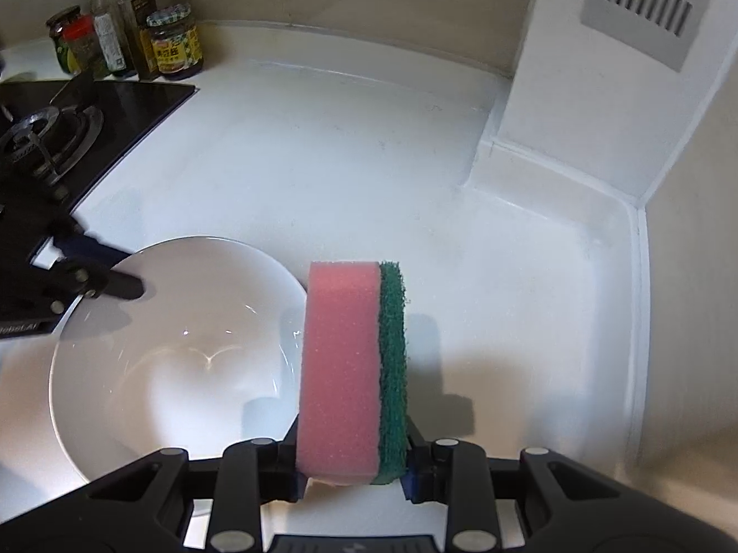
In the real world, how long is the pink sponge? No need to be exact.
~2 inches.
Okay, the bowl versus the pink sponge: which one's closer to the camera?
The pink sponge.
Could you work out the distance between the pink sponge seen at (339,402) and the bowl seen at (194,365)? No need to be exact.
~6 inches.
